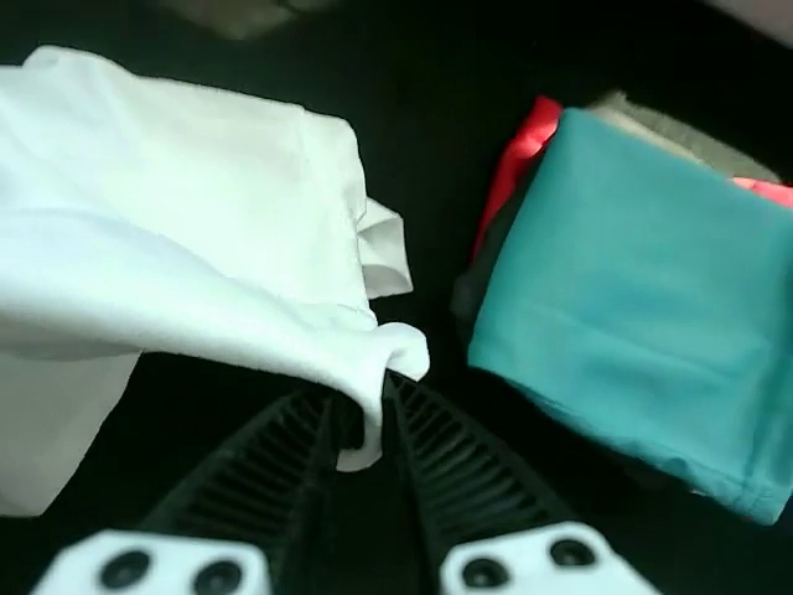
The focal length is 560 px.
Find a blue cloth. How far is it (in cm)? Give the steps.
Position in the image: (637, 310)
Edge pixels: (611, 446), (733, 185)
Span in pixels = √((733 - 611)² + (446 - 185)²) = 288 px
Real span ≈ 13.1 cm
Distance = focal length · real span / span in pixels = 560 · 13.1 / 288 = 25.5 cm
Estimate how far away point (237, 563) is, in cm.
7.2
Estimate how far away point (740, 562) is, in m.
0.297
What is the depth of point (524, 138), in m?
0.294
